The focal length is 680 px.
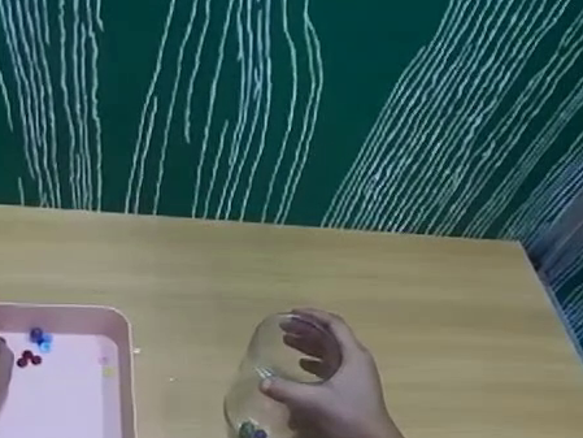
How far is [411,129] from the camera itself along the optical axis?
853 mm

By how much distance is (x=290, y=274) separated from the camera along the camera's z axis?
2.789 feet

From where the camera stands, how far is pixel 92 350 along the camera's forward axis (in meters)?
0.684

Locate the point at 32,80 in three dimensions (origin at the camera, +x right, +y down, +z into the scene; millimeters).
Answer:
(-267, -146, 697)

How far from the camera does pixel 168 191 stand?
0.845 meters

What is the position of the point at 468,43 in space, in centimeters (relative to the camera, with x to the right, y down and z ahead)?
(17.2, -17.4, 78.2)

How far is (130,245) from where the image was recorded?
2.636 feet

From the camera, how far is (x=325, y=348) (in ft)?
2.135

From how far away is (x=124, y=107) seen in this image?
0.746 meters

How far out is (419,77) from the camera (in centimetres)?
80.2

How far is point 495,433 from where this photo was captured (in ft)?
2.526
